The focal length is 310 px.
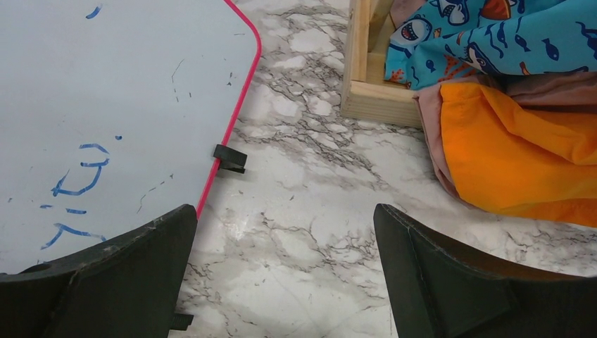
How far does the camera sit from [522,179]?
274 mm

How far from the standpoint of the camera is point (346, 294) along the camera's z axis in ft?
1.00

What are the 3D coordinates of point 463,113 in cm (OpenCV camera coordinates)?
(16.1, -5.8, 29.9)

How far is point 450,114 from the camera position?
0.30 meters

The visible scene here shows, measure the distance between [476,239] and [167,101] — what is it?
346mm

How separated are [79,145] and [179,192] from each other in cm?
8.3

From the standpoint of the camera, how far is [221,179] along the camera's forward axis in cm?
33.1

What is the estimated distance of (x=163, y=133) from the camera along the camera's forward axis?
256 mm

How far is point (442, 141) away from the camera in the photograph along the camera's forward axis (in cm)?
31.2

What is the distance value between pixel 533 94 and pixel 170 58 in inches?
12.63

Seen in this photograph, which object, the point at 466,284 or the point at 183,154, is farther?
the point at 183,154

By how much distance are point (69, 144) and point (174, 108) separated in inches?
3.24

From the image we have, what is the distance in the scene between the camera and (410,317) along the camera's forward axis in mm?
103

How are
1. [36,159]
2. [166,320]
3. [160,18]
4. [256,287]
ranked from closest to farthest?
[166,320] < [36,159] < [160,18] < [256,287]

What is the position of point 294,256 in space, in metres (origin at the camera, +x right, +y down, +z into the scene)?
(-0.007, 0.087, 0.313)

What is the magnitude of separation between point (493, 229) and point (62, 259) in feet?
1.26

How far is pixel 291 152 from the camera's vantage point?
1.142 ft

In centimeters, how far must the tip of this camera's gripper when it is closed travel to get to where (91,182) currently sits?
15.9

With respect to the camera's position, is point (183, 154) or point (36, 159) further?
point (183, 154)

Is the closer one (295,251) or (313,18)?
(295,251)

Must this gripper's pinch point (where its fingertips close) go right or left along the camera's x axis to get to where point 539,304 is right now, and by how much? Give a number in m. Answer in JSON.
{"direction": "right", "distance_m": 0.047}

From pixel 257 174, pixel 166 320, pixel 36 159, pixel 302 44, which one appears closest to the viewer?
pixel 166 320

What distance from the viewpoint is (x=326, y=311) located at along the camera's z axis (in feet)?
0.98

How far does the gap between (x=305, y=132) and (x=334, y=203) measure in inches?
3.53

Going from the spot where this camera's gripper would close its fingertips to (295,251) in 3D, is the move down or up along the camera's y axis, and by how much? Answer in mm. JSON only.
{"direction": "down", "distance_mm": 63}

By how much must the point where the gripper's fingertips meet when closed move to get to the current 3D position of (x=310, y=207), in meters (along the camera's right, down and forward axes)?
(0.018, 0.019, 0.181)

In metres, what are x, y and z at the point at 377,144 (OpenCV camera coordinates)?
(0.090, -0.033, 0.360)
